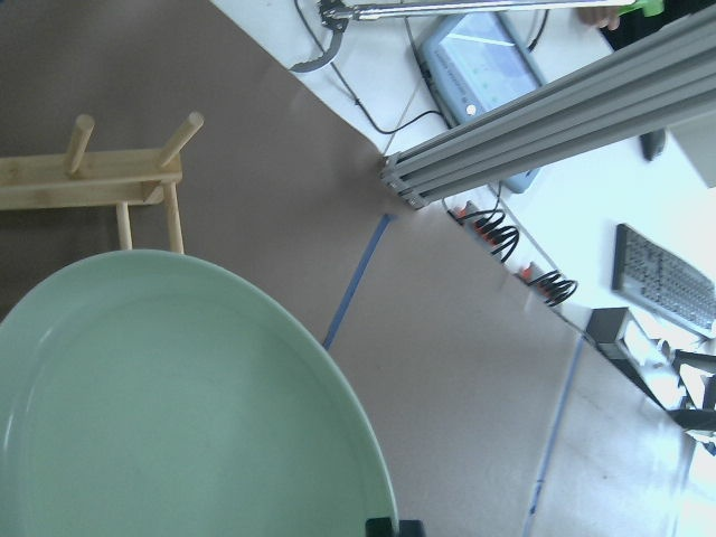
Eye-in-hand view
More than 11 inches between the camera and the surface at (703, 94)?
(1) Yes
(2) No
1

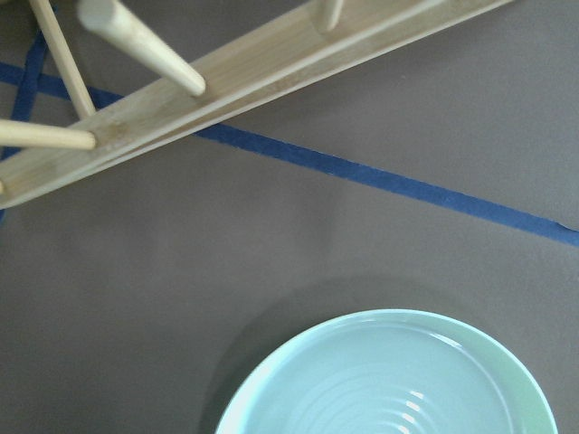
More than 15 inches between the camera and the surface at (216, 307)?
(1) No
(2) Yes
1

